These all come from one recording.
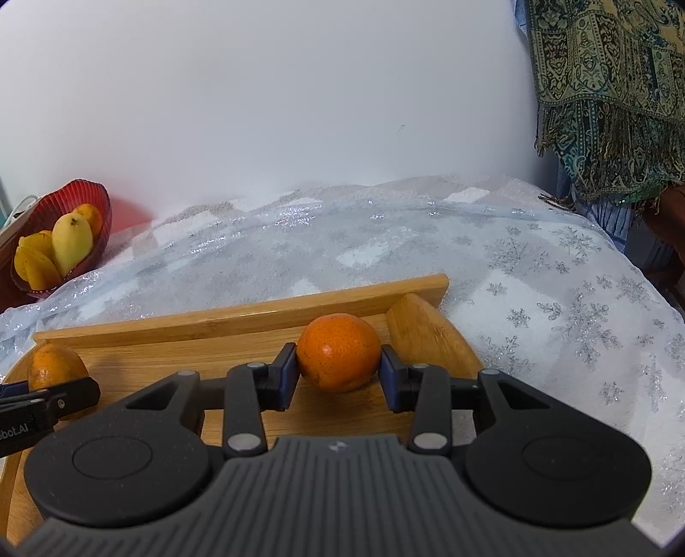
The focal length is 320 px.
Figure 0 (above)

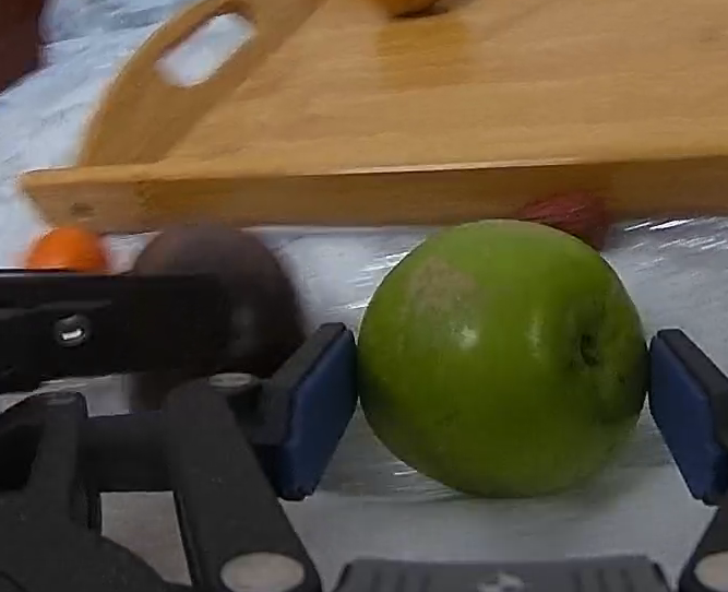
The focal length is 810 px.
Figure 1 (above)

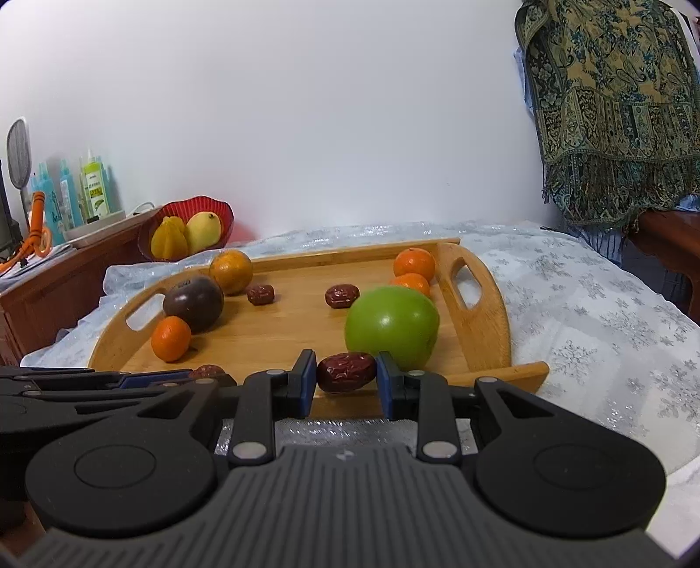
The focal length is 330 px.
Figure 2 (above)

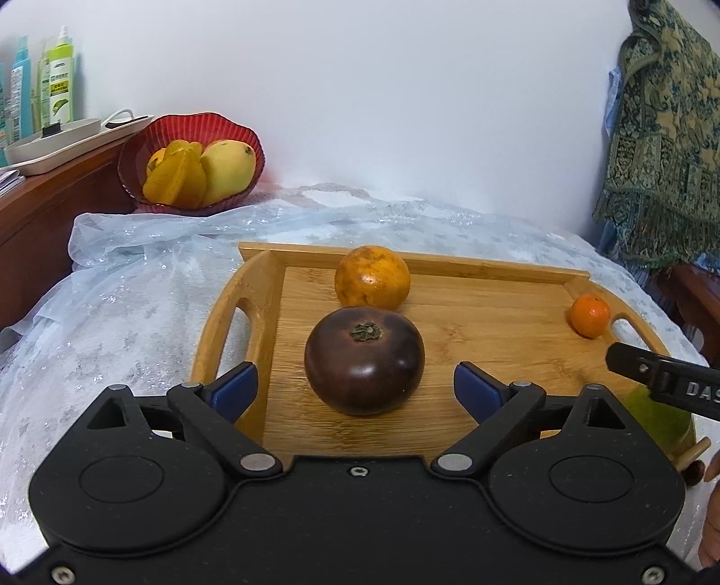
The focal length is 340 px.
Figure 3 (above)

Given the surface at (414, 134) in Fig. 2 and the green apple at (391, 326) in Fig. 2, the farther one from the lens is the surface at (414, 134) in Fig. 2.
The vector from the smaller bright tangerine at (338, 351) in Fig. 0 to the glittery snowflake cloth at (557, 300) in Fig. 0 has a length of 19.1 centimetres.
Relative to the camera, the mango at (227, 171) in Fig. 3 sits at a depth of 38.8 centimetres.
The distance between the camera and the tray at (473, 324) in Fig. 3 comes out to 26.2 centimetres.
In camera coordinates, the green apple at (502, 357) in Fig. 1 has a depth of 12.2 centimetres.
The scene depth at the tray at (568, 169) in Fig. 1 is 22.2 centimetres.
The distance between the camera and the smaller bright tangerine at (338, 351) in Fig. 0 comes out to 12.2 centimetres.
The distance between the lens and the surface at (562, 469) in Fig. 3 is 5.1 centimetres.
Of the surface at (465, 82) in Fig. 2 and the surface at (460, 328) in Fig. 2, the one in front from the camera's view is the surface at (460, 328) in Fig. 2.
